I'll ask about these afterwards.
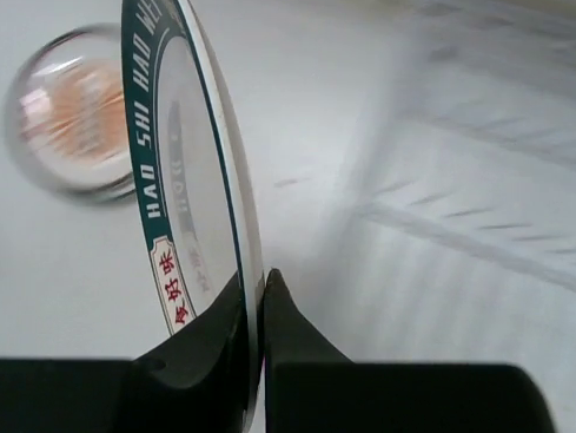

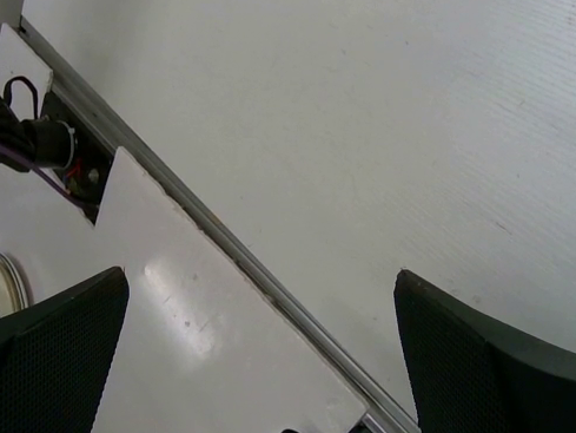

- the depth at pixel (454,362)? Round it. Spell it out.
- ten centimetres
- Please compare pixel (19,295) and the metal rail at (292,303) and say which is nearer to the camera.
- the metal rail at (292,303)
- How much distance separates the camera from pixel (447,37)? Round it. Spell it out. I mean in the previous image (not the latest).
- forty-eight centimetres
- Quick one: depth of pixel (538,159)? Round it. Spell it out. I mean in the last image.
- twenty-nine centimetres
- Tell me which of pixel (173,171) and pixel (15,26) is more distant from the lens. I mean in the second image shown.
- pixel (15,26)
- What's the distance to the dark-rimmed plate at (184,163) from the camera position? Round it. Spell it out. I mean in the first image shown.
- twenty-two centimetres
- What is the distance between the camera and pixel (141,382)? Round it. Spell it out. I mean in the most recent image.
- fifty-six centimetres
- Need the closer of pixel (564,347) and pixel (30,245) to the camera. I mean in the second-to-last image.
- pixel (564,347)
